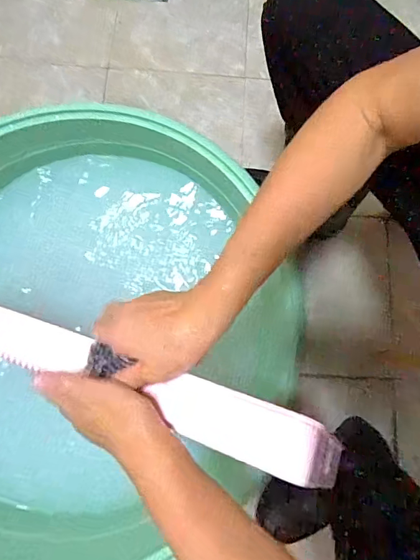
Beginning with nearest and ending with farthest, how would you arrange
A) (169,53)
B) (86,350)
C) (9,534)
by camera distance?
(86,350), (9,534), (169,53)

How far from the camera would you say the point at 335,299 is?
79.7cm

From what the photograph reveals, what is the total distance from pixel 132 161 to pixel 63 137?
12.7 centimetres

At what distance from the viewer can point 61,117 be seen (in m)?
0.625

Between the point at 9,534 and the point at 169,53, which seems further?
the point at 169,53

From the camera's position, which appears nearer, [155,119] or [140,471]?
[140,471]

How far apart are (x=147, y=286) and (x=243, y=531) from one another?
17.69 inches

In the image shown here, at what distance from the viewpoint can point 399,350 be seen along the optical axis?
2.495ft

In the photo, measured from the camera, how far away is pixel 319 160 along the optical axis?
33.5cm

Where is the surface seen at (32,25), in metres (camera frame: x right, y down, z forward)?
(-0.393, -0.564, 0.818)

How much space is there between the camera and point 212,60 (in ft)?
2.733

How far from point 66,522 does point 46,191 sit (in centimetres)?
52.2

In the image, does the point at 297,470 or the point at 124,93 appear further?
the point at 124,93

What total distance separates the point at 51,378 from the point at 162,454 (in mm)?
113

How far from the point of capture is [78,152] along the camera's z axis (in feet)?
2.410

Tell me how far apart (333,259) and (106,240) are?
1.410 feet

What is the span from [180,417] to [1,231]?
553 mm

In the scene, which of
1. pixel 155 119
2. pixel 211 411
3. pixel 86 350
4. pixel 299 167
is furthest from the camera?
pixel 155 119

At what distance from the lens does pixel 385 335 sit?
2.528 feet

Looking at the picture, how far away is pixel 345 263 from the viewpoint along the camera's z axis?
30.97 inches

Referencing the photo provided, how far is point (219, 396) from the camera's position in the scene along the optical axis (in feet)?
1.297

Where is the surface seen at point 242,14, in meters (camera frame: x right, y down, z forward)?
(0.072, -0.625, 0.829)

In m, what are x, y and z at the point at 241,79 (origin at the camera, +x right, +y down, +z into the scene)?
(0.068, -0.458, 0.834)
